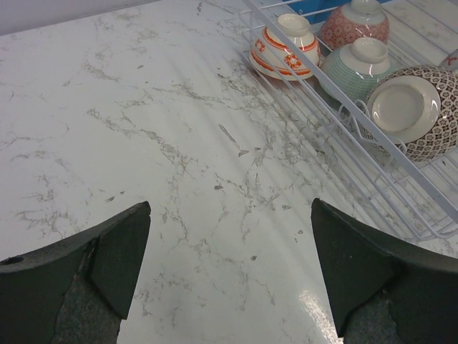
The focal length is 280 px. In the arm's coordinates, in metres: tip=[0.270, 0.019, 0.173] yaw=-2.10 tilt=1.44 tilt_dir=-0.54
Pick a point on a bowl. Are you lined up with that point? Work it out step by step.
Bowl: pixel (293, 25)
Going straight down, the gripper lands at: (226, 277)
Offset right in the image: about 0.094 m
Offset up in the image: about 0.329 m
Image right, in the arm's axes = (cos(yaw), sin(yaw)) = (cos(-2.10), sin(-2.10)) = (-0.505, -0.863)
Image up, in the arm's axes = (-sin(yaw), cos(yaw)) = (0.863, -0.505)
Move = offset right * image right + offset up * image up = 0.094 * (-0.505, -0.863) + 0.329 * (0.863, -0.505) = (0.236, -0.247) m
Target = tip + move = (0.270, 0.019) + (0.236, -0.247) = (0.506, -0.228) m
Length of the move = sqrt(0.236^2 + (-0.247)^2) = 0.342 m
Lined up (within 0.02 m)? 0.342 >= 0.02, so no
